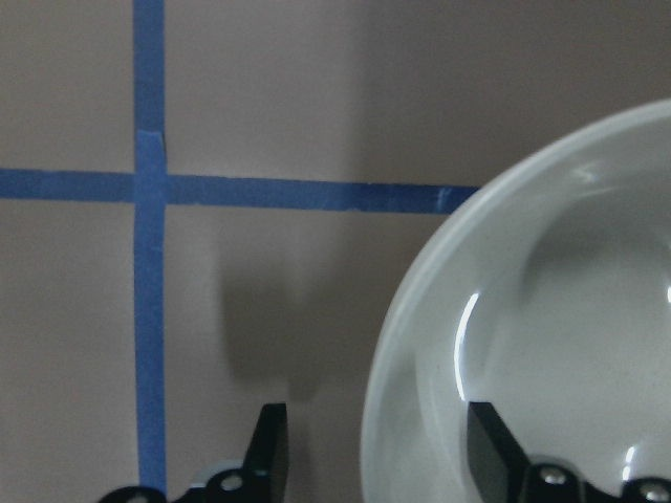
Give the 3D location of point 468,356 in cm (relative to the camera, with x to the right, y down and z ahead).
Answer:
(4.6, 3.7, 17.4)

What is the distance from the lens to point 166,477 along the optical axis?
0.599 ft

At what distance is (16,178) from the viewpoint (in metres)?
0.162

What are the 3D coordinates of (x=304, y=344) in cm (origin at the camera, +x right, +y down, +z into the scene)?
(-1.2, 3.3, 17.7)

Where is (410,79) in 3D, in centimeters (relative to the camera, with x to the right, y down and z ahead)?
(2.4, -5.9, 16.3)

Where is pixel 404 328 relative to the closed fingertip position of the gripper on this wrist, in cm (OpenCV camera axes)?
(1.0, -3.2, 0.5)

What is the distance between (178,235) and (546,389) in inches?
5.65

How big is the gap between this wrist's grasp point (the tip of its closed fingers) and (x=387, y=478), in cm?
2.2

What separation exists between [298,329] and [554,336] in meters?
0.092

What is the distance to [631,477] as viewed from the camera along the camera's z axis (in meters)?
0.184

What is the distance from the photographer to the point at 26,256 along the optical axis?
16.6cm

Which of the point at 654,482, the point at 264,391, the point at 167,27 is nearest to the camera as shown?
the point at 654,482

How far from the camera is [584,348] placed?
176mm

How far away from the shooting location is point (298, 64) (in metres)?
0.161

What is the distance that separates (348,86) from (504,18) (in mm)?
57

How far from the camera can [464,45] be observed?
6.39 inches

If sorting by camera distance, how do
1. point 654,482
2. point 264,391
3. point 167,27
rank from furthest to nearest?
point 264,391, point 167,27, point 654,482

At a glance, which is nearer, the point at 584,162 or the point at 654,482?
the point at 654,482

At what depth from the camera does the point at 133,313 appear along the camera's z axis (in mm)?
172

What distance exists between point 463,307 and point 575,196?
0.171 ft

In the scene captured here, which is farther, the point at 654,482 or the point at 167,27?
the point at 167,27

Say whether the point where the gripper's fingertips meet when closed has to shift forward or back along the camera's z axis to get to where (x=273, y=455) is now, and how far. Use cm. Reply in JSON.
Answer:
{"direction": "back", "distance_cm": 3.6}

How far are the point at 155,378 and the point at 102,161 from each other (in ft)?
0.257

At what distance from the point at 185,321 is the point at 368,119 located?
95mm

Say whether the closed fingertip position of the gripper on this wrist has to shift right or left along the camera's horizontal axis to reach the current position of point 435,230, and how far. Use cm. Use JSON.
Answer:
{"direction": "right", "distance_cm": 2.2}

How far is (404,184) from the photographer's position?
16.9 cm

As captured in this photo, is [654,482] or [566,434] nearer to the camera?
[654,482]
